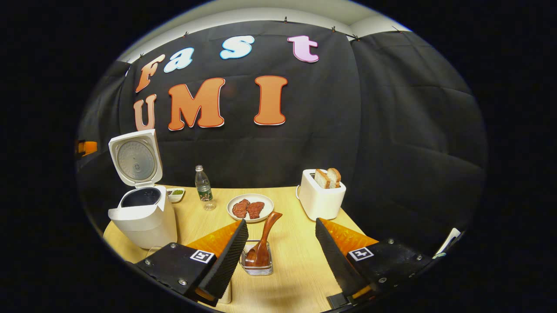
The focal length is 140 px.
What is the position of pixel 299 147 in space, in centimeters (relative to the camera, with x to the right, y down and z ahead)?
(10.3, -7.4, 76.1)

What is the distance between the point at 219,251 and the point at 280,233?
1.336ft

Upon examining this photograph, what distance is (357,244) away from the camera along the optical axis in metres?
0.077

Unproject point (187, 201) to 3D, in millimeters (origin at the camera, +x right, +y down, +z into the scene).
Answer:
(-486, 245, 579)

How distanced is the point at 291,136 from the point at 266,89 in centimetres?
31.4

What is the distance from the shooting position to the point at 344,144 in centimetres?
78.9

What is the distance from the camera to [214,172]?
74.1 cm

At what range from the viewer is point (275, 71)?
59.7 cm

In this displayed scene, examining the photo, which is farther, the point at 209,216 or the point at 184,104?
the point at 184,104

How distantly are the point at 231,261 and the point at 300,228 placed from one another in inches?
16.94

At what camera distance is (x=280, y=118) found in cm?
69.3

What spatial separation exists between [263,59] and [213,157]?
2.212ft

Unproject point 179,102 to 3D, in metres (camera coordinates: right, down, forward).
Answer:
(-0.559, -0.359, 0.561)

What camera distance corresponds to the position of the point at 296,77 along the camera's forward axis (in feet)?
2.046

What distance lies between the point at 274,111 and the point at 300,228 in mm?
617

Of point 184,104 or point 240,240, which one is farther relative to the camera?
point 184,104

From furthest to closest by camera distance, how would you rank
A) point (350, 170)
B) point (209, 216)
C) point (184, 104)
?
point (350, 170) > point (184, 104) > point (209, 216)

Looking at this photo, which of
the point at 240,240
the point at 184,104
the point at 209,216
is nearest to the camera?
the point at 240,240

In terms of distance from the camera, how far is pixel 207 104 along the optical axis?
0.602 metres

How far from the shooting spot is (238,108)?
643mm

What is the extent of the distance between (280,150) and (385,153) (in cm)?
58.2

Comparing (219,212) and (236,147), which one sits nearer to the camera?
(219,212)

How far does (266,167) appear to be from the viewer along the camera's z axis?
774 millimetres
